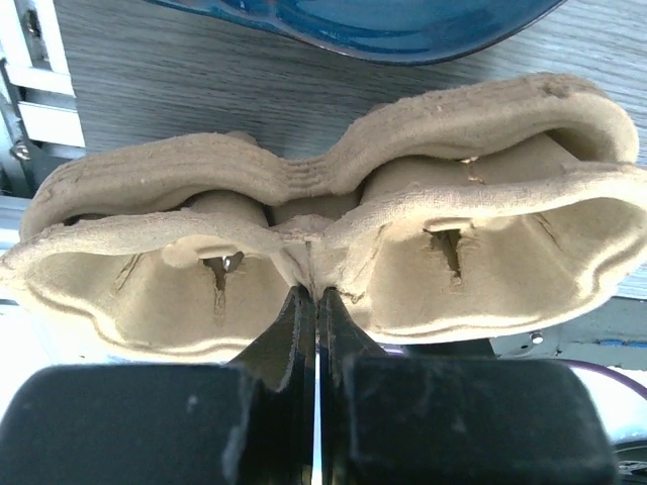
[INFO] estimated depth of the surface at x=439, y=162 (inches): 4.8
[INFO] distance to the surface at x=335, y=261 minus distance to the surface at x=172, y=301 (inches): -1.3
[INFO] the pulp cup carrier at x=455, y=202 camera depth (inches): 4.1
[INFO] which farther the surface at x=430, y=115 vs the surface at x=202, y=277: surface at x=202, y=277
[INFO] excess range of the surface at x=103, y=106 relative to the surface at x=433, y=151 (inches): 2.3
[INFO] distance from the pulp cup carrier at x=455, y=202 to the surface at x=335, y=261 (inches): 1.6
